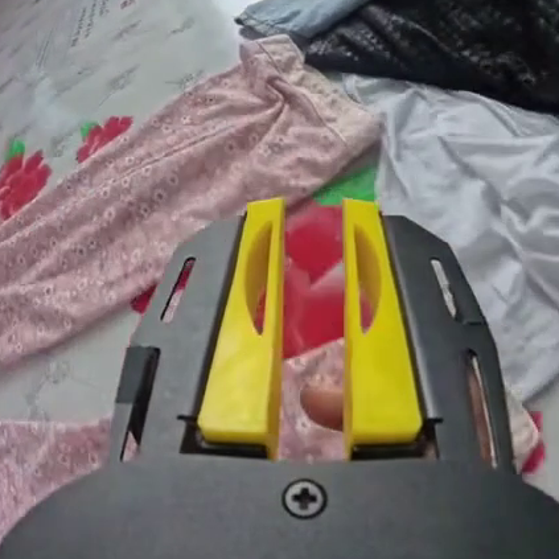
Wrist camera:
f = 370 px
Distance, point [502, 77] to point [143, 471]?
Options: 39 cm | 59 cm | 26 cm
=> 39 cm
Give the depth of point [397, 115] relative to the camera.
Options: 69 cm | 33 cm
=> 33 cm
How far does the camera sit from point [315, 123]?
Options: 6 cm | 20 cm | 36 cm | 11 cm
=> 36 cm
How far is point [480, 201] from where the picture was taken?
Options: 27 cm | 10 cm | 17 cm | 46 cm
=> 27 cm
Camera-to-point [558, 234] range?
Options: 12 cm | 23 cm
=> 23 cm
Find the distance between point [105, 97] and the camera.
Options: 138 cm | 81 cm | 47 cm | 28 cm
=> 47 cm
